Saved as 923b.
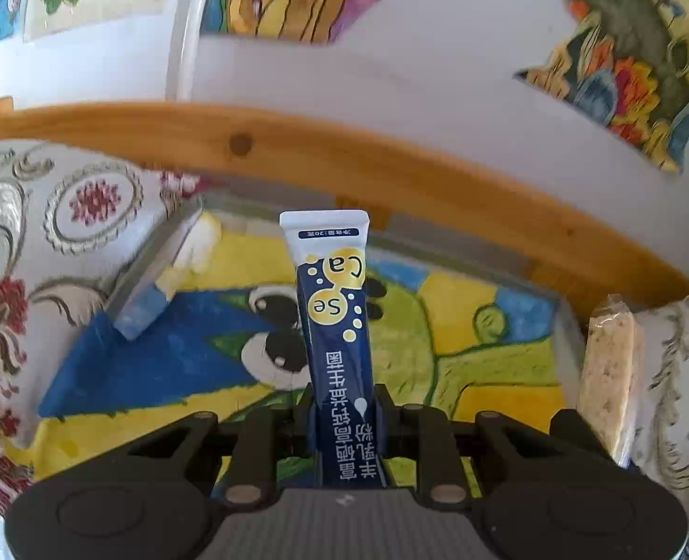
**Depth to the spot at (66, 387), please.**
approximately 138 mm

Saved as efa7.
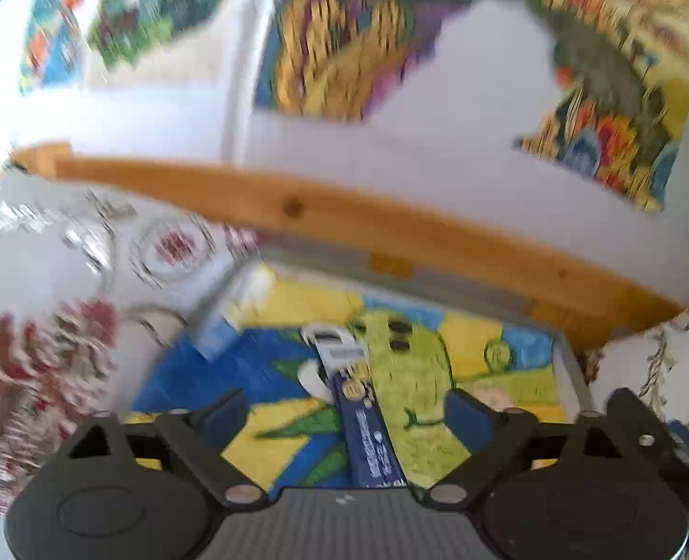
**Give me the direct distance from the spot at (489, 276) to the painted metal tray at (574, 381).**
approximately 143 mm

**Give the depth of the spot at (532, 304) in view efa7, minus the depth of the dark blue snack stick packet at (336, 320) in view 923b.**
212 mm

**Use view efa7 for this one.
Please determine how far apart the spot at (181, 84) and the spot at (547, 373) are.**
approximately 546 mm

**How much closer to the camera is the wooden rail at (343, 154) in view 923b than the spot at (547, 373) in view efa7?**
64 mm

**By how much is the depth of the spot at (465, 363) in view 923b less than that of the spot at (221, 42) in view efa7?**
76 mm

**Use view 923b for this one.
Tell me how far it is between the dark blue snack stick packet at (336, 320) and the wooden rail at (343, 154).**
approximately 169 mm

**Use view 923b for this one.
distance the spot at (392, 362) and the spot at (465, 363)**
approximately 60 mm

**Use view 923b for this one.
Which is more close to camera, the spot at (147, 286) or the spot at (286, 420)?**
the spot at (286, 420)

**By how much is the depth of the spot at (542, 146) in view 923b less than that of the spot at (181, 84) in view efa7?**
72 mm

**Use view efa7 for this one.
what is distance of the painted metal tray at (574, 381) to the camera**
approximately 285 mm

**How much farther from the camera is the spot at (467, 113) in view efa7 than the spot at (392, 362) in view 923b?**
92 mm

